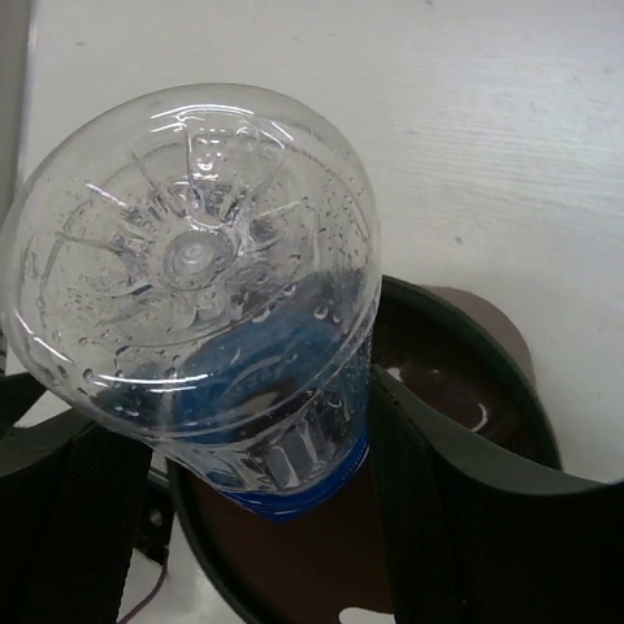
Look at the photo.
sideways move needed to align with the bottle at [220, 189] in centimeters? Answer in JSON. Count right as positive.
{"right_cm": -1.1}
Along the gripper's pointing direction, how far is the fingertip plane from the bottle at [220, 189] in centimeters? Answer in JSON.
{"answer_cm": 3.0}
